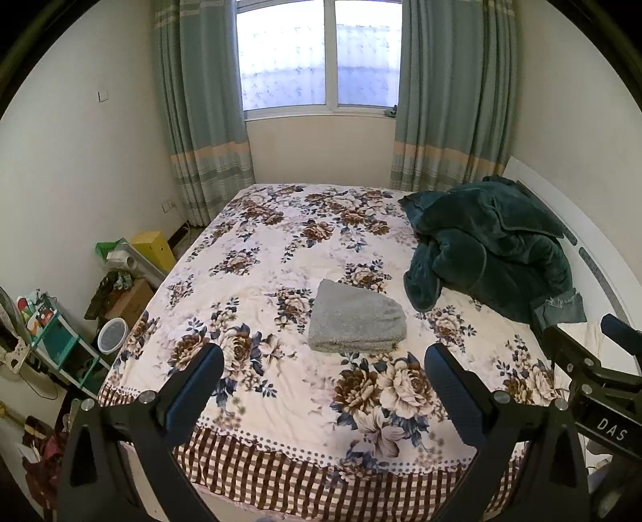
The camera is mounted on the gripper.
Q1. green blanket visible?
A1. yes

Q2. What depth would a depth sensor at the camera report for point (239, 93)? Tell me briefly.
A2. Around 147.9 cm.

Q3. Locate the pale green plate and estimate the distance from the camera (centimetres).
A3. The camera can't see the pale green plate from here.

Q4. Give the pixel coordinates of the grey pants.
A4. (355, 321)

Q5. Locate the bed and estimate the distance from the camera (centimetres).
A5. (280, 249), 117.0 cm

